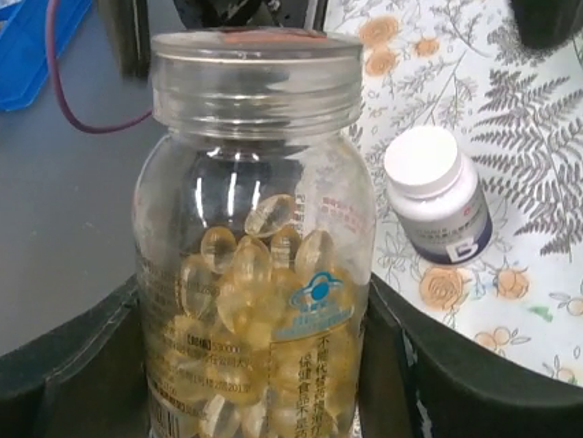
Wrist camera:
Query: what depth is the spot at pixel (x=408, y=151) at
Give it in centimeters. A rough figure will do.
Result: 29 cm
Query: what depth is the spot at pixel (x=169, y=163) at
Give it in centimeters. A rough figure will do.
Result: 10 cm
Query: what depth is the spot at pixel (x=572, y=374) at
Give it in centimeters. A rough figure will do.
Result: 28 cm
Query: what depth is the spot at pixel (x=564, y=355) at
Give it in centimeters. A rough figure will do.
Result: 29 cm
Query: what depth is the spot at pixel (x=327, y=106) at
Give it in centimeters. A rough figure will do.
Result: 9 cm
